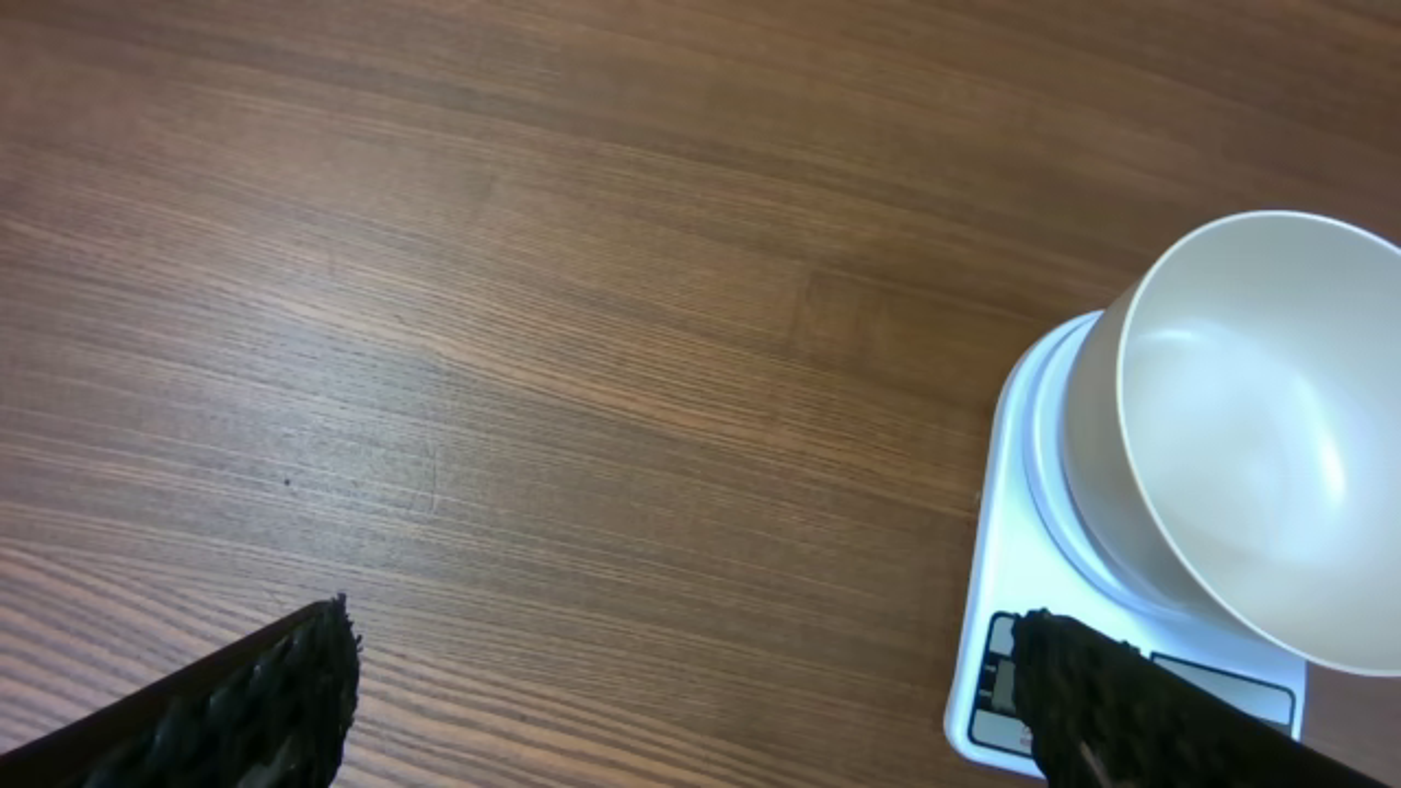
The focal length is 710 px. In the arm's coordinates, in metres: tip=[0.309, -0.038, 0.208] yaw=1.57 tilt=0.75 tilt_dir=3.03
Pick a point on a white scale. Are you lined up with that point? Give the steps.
White scale: pixel (1038, 559)
Going straight down, the gripper lands at: (646, 618)
Error right in the picture ≈ 0.169 m
Error up in the picture ≈ 0.026 m
Picture right, in the arm's axes = (cos(yaw), sin(yaw)) = (cos(1.57), sin(1.57)) = (0.001, 1.000)
Picture up, in the arm's axes = (-sin(yaw), cos(yaw)) = (-1.000, 0.001)
Move = error right × picture right + error up × picture up = 0.169 × (0.001, 1.000) + 0.026 × (-1.000, 0.001) = (-0.026, 0.169) m
Target = tip + move = (0.309, -0.038) + (-0.026, 0.169) = (0.283, 0.131) m
Distance to move = √((-0.026)² + 0.169²) = 0.171 m
Lined up (within 0.02 m)? 0.171 ≥ 0.02, so no
